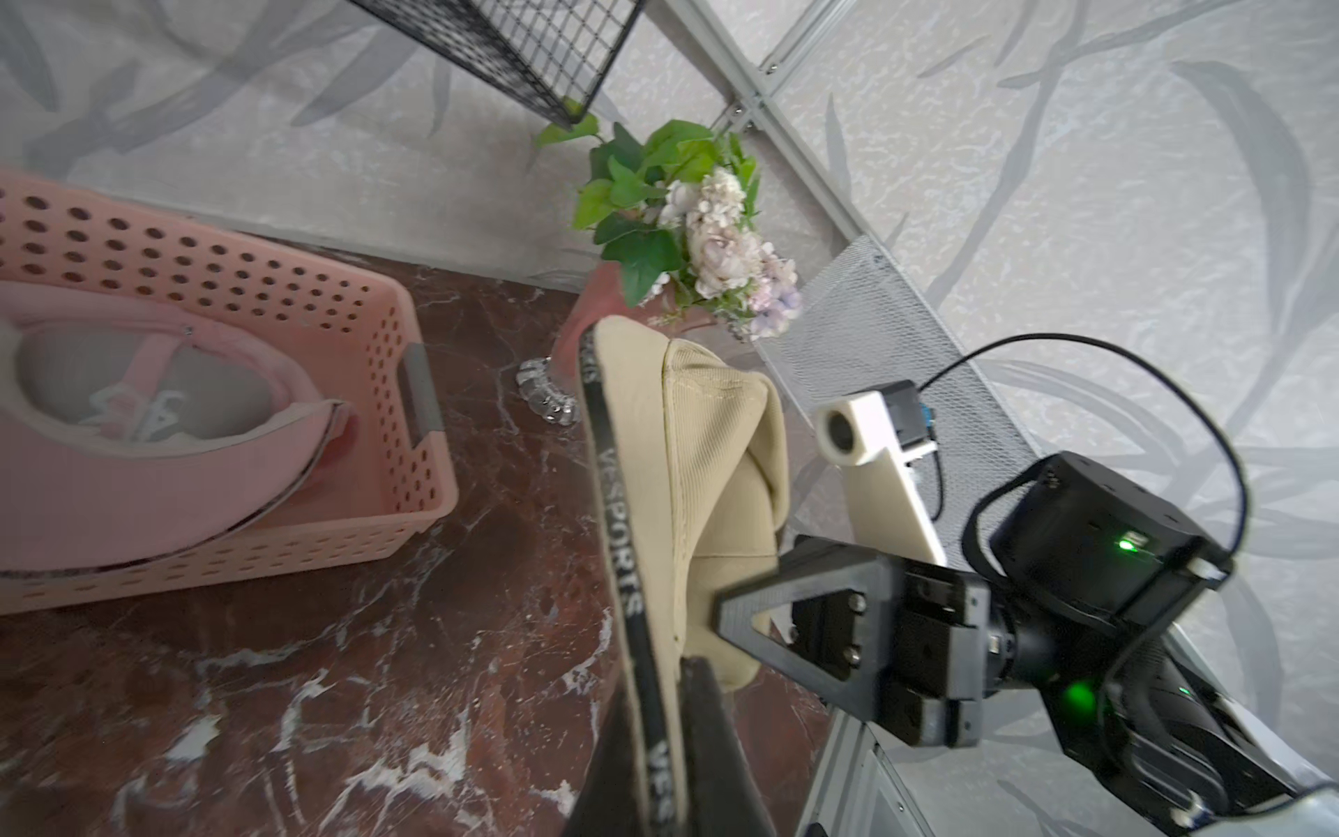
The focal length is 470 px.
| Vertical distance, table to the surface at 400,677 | 0.0 centimeters. |
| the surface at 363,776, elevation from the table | 0.0 centimeters. |
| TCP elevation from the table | 29.7 centimeters. |
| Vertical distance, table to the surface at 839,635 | 27.0 centimeters. |
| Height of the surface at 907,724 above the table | 28.0 centimeters. |
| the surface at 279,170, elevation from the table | 4.3 centimeters. |
